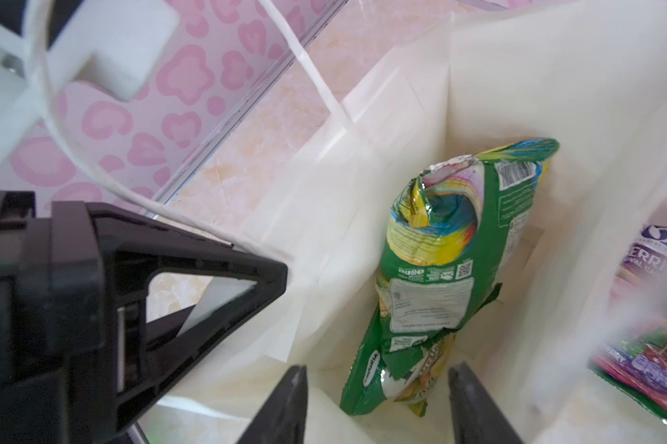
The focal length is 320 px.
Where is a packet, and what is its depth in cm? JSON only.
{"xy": [461, 208], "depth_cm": 19.1}
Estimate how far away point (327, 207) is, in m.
0.172
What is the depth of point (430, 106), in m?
0.197
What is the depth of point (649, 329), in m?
0.268
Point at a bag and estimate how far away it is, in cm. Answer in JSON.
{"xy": [554, 87], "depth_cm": 18.2}
